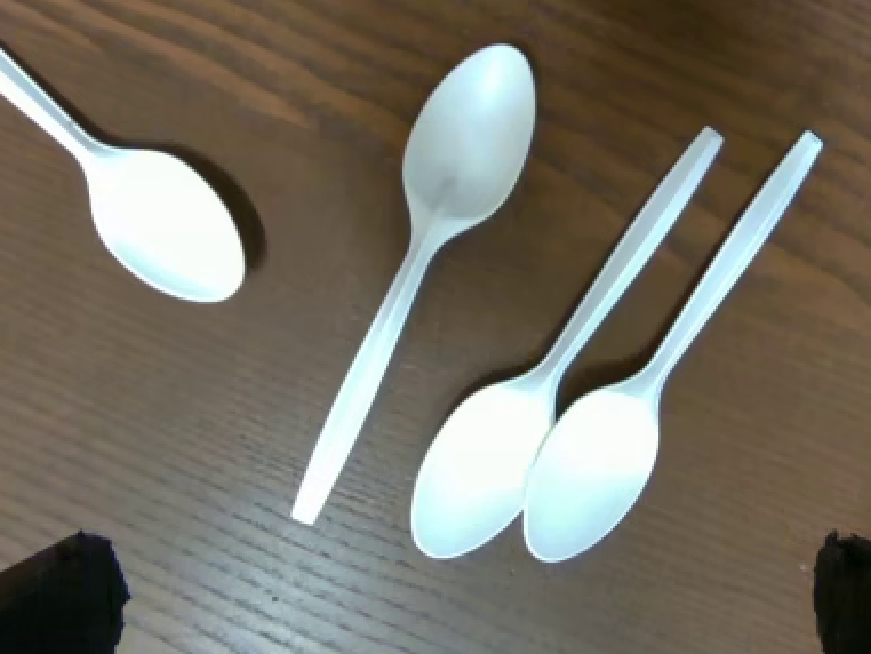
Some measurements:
Operator: How far apart sideways are the gripper tips and the white spoon @ <600, 449>, and in what direction, in cm? Just the number. Count right as positive.
Robot: +4.6
Operator: Looking down the gripper's axis, how far ahead of the tips is the white spoon @ <600, 449>, in cm? Just the number.
Robot: 12.5
